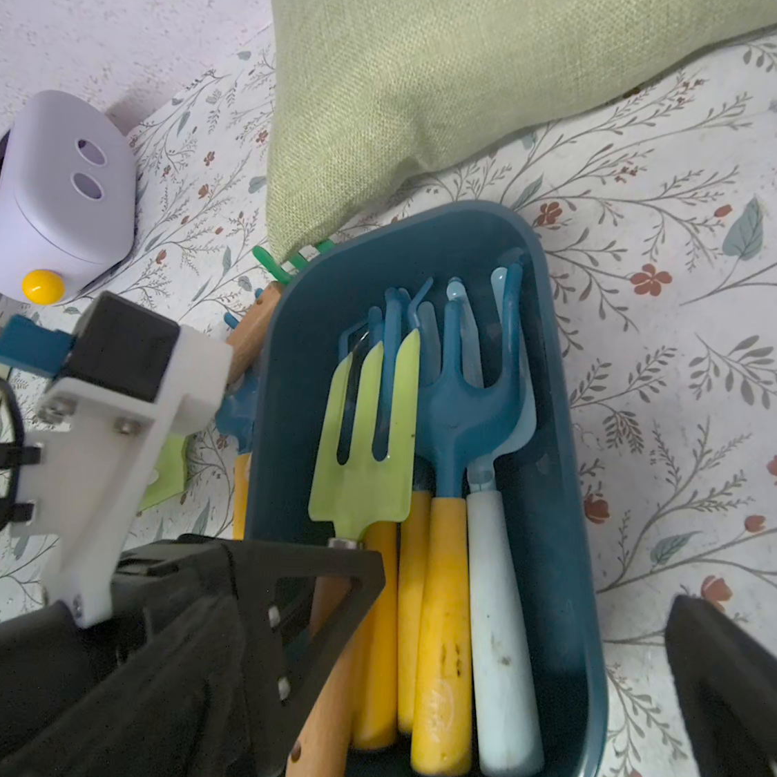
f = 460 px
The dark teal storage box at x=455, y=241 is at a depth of 25.1 cm.
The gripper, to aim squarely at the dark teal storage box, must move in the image up.
